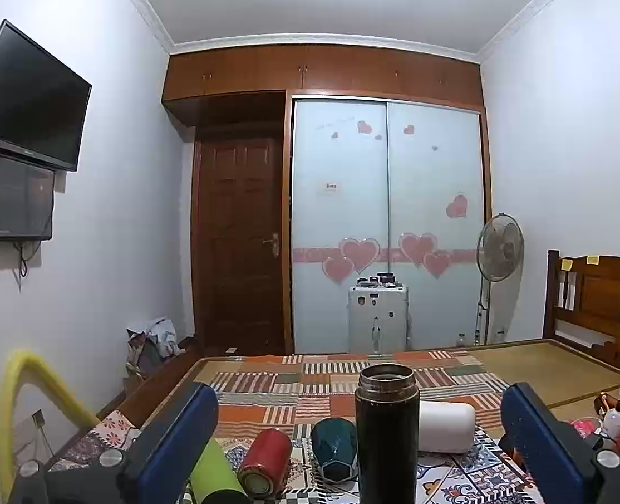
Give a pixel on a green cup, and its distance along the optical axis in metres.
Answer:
(219,489), 0.309 metres

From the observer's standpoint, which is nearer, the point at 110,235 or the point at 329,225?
the point at 110,235

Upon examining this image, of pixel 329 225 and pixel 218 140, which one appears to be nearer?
pixel 329 225

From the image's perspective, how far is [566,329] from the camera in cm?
144.3

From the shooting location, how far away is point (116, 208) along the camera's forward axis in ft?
6.066

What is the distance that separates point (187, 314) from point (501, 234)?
8.871 feet

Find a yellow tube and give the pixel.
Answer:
[9, 402]

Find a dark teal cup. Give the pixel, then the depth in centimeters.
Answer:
(334,450), 40.9 centimeters

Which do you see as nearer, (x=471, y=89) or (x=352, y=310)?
(x=352, y=310)

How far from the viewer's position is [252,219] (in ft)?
9.958

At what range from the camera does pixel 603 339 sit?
1135 millimetres

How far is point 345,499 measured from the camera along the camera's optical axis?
362 millimetres

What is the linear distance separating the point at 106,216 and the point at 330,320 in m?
1.671

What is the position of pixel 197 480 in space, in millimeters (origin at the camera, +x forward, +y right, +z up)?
(334, -149, -270)

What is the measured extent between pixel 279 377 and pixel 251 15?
2366 mm

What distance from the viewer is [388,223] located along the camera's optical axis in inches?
95.36

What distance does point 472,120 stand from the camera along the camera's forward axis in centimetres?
239.4

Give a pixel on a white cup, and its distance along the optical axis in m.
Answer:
(447,426), 0.428 m

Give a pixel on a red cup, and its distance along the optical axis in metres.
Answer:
(266, 462), 0.388 metres

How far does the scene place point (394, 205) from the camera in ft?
7.942

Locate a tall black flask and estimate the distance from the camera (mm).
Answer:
(387, 453), 272 mm

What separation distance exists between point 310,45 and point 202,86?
889 mm

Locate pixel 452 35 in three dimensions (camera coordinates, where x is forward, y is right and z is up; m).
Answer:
(2.135, 1.031, 1.746)
